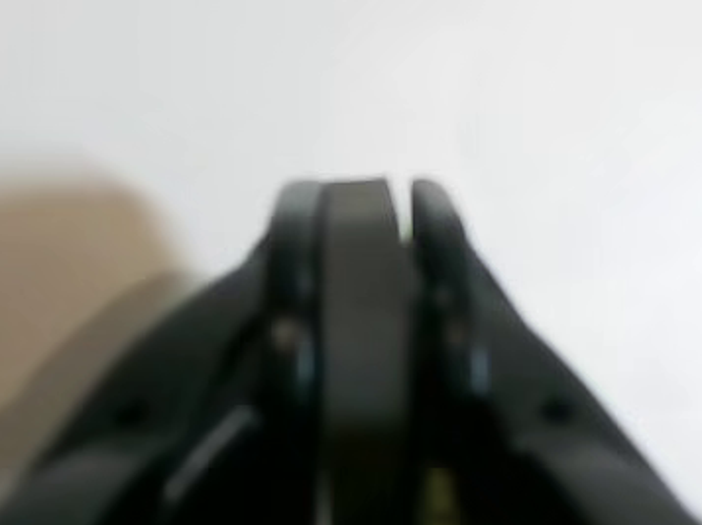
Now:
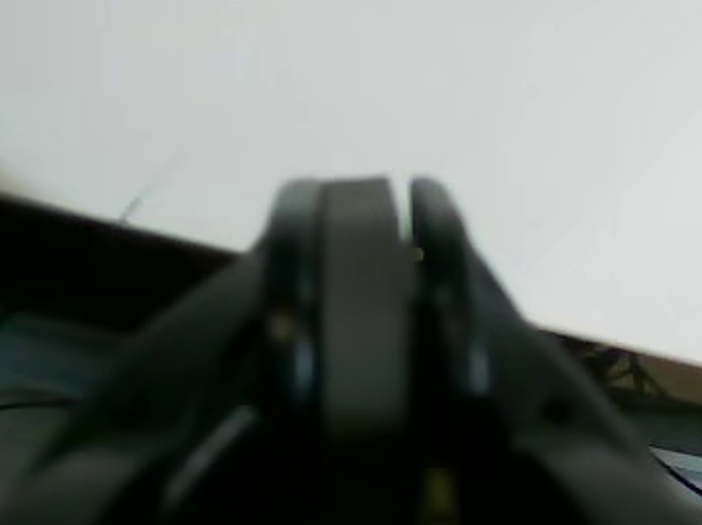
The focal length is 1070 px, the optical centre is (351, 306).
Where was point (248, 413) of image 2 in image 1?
on the gripper
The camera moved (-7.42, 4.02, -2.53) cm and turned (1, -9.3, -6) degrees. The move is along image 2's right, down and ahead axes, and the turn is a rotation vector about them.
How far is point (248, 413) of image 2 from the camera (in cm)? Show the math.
In image 1: it moves with the camera, so can't triangulate
Depth by eye ≈ 8.8 cm
